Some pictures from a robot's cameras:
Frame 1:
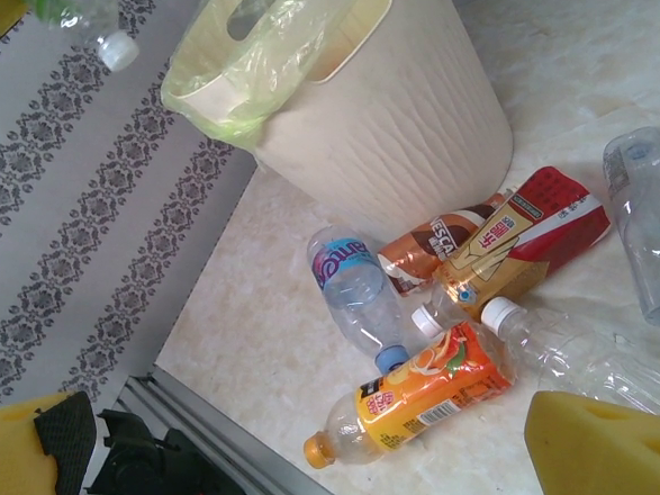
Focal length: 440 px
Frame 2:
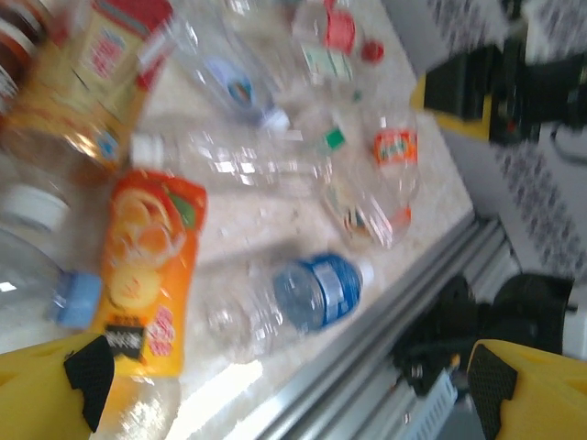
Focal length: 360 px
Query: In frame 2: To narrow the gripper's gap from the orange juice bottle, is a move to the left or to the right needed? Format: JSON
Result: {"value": "left"}
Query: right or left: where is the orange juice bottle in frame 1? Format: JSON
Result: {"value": "right"}
